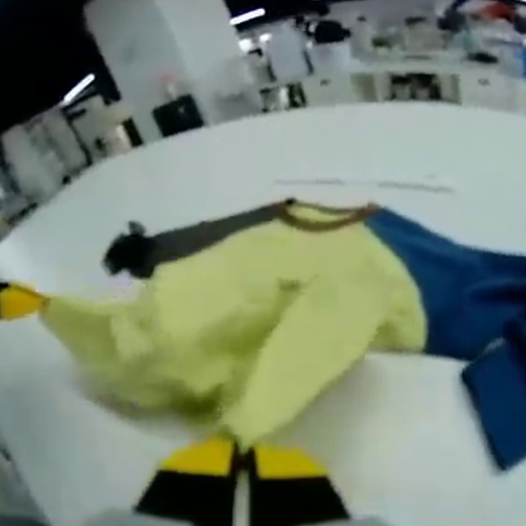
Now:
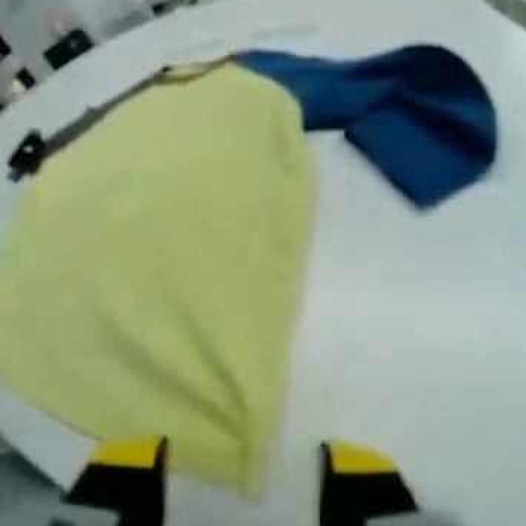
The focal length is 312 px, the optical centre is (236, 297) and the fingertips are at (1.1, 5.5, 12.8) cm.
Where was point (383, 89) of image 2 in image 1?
[506, 318]
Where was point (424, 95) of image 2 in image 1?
out of view
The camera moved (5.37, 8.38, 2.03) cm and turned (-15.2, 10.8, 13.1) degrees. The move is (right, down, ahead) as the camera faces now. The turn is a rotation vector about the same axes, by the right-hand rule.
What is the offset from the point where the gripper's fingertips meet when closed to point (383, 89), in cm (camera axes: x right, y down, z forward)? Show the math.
Same point in image 1: (506, 318)
Lens distortion: too large to triangulate
Estimated depth ≈ 18.3 cm
Right of the camera ≈ 11.4 cm
Down from the camera ≈ -16.2 cm
Offset = (right, down, depth) - fingertips = (11.4, -16.2, 18.3) - (1.1, 5.5, 12.8) = (10.3, -21.7, 5.5) cm
Would closing now pinch that exact spot? no
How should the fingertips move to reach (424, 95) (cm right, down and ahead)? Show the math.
Same point in image 1: out of view, so can't triangulate
Estimated depth ≈ 16.9 cm
Right of the camera ≈ 14.4 cm
Down from the camera ≈ -15.5 cm
Offset = (right, down, depth) - fingertips = (14.4, -15.5, 16.9) - (1.1, 5.5, 12.8) = (13.3, -21.0, 4.1) cm
Would closing now pinch that exact spot? no
